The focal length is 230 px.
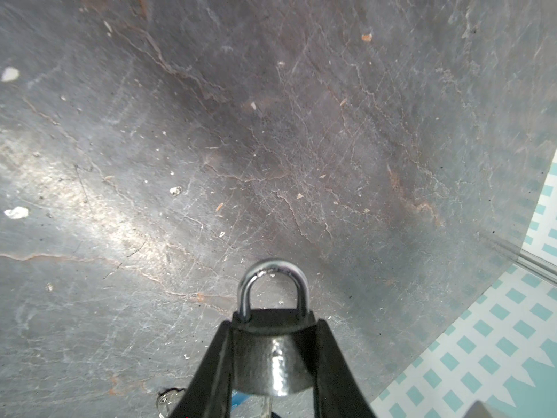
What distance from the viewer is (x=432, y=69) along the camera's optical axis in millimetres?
198

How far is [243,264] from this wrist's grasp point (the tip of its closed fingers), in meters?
0.103

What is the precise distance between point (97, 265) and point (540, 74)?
479 millimetres

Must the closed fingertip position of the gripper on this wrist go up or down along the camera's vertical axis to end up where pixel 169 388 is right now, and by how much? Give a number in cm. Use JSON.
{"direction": "down", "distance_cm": 11.1}

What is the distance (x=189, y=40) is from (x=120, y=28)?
0.096 feet

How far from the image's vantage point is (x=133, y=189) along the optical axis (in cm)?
13.0

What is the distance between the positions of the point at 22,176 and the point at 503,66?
1.297ft

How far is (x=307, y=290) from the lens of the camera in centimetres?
8.8

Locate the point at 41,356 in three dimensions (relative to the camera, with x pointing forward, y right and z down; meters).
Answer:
(0.148, -0.154, 0.089)

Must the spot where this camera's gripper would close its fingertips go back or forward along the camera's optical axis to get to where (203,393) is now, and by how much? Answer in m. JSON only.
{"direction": "back", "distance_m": 0.038}

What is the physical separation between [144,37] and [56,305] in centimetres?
15.3

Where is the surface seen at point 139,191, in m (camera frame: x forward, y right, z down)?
(0.132, -0.081, -0.010)

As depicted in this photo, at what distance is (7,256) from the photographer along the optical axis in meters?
0.116

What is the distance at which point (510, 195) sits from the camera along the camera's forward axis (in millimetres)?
414

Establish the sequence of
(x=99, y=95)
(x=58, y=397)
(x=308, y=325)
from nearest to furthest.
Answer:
(x=308, y=325) → (x=99, y=95) → (x=58, y=397)

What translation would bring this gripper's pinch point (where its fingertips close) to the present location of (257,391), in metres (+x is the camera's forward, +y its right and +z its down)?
(-0.030, -0.001, -0.001)

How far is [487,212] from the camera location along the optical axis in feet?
1.306

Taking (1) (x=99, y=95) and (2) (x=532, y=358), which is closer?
(1) (x=99, y=95)

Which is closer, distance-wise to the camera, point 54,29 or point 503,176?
point 54,29

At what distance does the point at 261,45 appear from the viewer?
0.421 feet

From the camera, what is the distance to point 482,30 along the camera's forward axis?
205 millimetres

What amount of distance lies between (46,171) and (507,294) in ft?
3.058

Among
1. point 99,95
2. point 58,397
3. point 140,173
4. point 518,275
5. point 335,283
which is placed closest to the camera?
point 99,95

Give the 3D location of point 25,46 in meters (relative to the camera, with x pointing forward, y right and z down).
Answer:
(0.088, -0.102, -0.061)

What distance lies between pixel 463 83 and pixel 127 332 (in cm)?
35.3

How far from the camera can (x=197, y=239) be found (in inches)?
6.46
